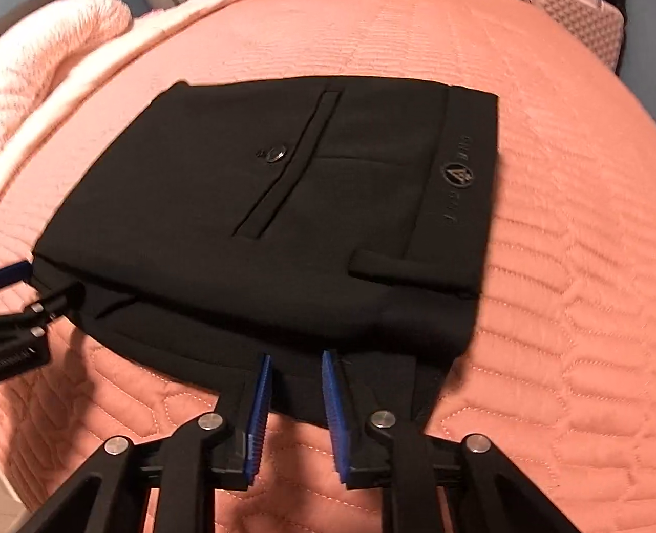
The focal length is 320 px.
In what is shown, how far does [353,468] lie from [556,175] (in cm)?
24.9

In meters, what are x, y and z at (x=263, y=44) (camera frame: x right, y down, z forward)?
(-0.096, -0.366, 0.416)

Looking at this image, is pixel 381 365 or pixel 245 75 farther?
pixel 245 75

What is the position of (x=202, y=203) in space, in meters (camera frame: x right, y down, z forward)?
(-0.075, -0.039, 0.177)

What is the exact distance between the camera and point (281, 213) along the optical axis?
15.9 cm

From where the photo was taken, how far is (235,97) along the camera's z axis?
0.769ft

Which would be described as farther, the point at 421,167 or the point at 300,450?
the point at 421,167

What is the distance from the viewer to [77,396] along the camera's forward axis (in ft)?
0.488

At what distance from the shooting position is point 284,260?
13.8cm

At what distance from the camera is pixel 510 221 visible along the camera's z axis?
0.176 metres

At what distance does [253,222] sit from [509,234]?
0.151 meters

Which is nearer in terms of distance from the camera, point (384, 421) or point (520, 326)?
point (384, 421)

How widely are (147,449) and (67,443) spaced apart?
16.2 cm

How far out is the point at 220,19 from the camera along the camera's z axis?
0.642 meters

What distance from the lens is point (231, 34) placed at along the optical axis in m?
0.501

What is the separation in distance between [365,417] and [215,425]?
3.9 cm

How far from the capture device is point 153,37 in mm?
649
